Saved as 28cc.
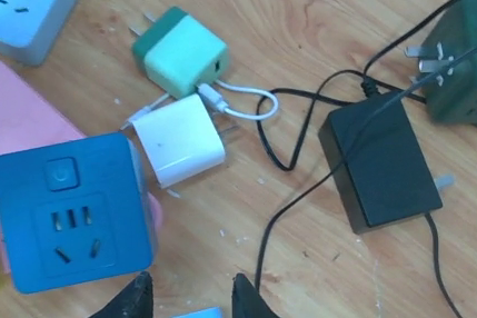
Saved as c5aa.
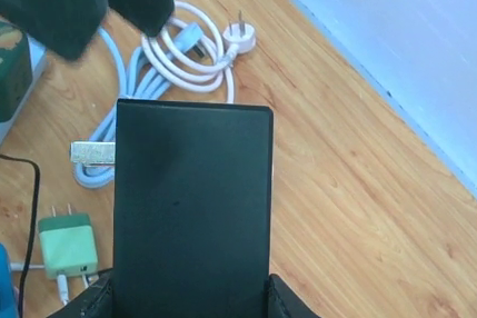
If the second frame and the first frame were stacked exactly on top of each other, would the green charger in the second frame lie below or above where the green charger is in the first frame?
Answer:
below
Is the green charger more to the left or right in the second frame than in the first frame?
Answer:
left
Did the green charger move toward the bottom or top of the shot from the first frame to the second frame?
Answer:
bottom
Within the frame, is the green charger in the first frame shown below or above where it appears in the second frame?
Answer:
above
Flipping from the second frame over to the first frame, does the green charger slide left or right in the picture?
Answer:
right
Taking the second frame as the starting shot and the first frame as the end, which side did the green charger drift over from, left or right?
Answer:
left
